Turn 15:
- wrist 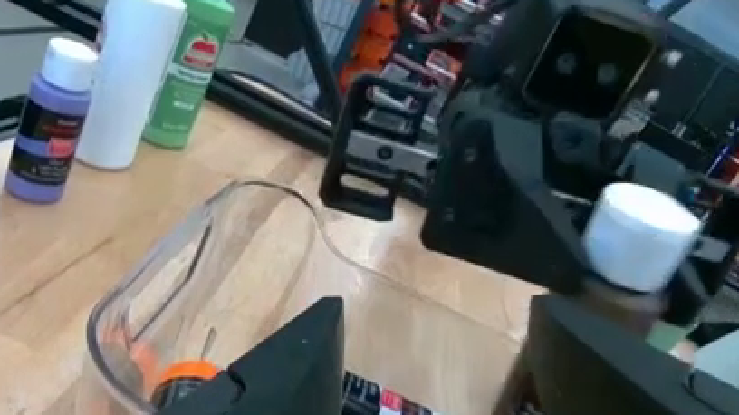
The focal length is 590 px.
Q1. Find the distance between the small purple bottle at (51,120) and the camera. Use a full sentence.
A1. In camera coordinates, the small purple bottle at (51,120) has a depth of 349 millimetres.

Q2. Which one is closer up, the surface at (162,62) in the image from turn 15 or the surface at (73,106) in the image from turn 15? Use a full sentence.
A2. When the surface at (162,62) in the image from turn 15 and the surface at (73,106) in the image from turn 15 are compared by distance to the camera, the closer is the surface at (73,106) in the image from turn 15.

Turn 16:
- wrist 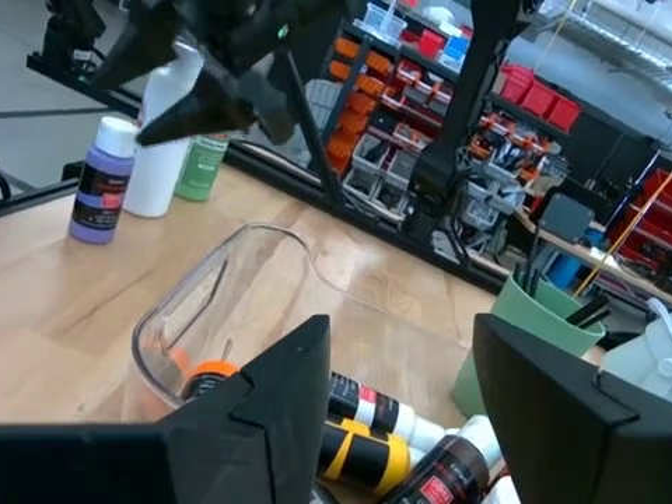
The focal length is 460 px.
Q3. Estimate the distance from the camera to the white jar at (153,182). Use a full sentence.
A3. The white jar at (153,182) lies at roughly 435 millimetres from the camera.

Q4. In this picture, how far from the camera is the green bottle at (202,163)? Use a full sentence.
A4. Along the camera's viewing axis, the green bottle at (202,163) is 506 millimetres out.

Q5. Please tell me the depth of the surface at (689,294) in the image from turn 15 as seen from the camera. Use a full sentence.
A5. The estimated depth of the surface at (689,294) in the image from turn 15 from the camera is 159 millimetres.

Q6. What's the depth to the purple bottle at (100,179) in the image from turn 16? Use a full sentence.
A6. Relative to the camera, the purple bottle at (100,179) in the image from turn 16 sits at a depth of 353 millimetres.

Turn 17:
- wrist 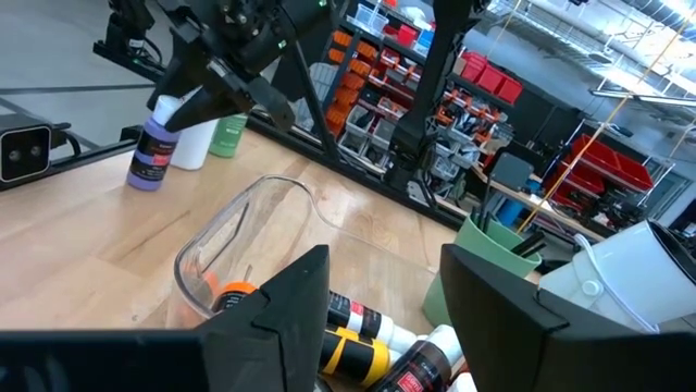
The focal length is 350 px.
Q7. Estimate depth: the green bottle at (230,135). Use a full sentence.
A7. The scene depth at the green bottle at (230,135) is 505 millimetres.

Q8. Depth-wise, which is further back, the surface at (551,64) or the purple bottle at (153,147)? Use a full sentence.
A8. Of the surface at (551,64) and the purple bottle at (153,147), the camera is farther from the surface at (551,64).

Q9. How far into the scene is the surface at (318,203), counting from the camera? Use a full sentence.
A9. Measured from the camera, the surface at (318,203) is 534 millimetres away.

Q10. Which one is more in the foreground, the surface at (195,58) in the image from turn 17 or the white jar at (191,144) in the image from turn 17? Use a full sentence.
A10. Of the two, the surface at (195,58) in the image from turn 17 and the white jar at (191,144) in the image from turn 17, the one nearest the camera is the surface at (195,58) in the image from turn 17.

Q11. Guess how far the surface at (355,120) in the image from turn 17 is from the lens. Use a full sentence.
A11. The photo places the surface at (355,120) in the image from turn 17 at a depth of 2427 millimetres.

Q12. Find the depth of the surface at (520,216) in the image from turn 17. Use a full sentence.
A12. The surface at (520,216) in the image from turn 17 has a depth from the camera of 3275 millimetres.

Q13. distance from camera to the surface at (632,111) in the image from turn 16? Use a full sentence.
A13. The camera is separated from the surface at (632,111) in the image from turn 16 by 3626 millimetres.

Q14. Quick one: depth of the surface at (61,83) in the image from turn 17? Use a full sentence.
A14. The distance between the lens and the surface at (61,83) in the image from turn 17 is 2304 millimetres.

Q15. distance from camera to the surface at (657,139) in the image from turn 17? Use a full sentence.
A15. From the lens, the surface at (657,139) in the image from turn 17 is about 3650 millimetres away.

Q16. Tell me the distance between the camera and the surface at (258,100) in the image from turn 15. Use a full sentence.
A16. From the lens, the surface at (258,100) in the image from turn 15 is about 704 millimetres away.

